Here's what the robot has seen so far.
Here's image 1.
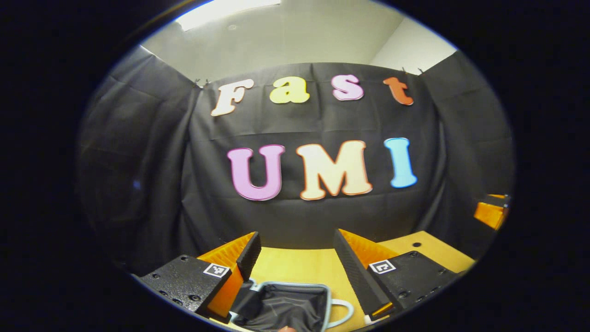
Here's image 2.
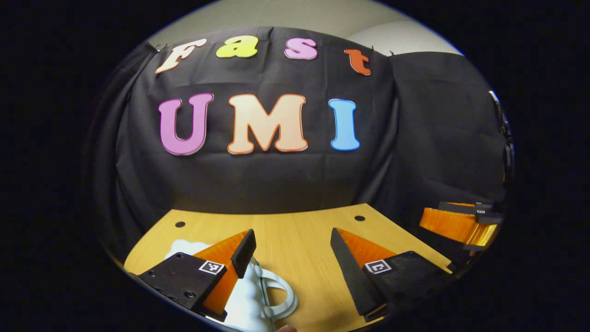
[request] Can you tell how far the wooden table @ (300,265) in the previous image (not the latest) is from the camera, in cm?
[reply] 53.8 cm
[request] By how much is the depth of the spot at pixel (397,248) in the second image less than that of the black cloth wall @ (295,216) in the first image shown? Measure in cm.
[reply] 36.7 cm
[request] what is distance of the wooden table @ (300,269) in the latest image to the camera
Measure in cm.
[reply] 31.2 cm
